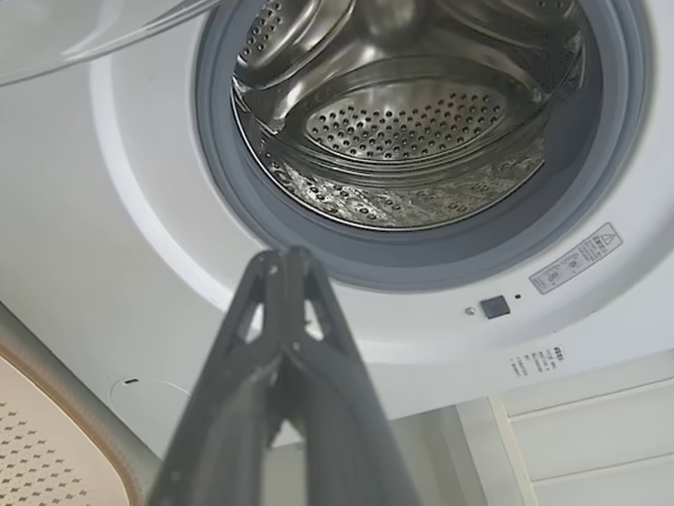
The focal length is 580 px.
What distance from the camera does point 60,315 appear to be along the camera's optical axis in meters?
0.586

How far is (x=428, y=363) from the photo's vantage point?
1.918 feet

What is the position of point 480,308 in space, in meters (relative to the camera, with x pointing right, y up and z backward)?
(0.135, -0.052, -0.563)

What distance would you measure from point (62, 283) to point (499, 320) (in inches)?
16.80

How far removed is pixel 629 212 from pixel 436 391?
0.822ft

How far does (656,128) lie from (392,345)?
0.984ft

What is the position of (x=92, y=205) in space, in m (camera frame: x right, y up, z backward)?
(-0.217, 0.043, -0.500)

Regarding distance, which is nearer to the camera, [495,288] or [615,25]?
[615,25]

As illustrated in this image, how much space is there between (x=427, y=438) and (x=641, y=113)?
1565 millimetres

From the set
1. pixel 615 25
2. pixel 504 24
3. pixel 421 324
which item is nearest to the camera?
pixel 615 25

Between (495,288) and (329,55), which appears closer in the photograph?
(495,288)

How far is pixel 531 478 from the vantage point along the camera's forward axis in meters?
1.971

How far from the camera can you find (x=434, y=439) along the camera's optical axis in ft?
6.222

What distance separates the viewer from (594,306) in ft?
1.749

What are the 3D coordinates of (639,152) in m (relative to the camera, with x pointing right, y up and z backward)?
(0.234, 0.079, -0.462)

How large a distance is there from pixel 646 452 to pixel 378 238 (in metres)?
1.705

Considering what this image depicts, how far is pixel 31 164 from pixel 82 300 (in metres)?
0.154

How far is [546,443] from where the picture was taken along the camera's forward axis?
196.9 cm

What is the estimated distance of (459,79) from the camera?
0.825 m

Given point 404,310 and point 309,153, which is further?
point 309,153

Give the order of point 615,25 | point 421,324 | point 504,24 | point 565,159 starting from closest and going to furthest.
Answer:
point 615,25
point 565,159
point 421,324
point 504,24

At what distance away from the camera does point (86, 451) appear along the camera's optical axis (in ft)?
1.627

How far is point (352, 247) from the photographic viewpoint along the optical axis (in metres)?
0.561
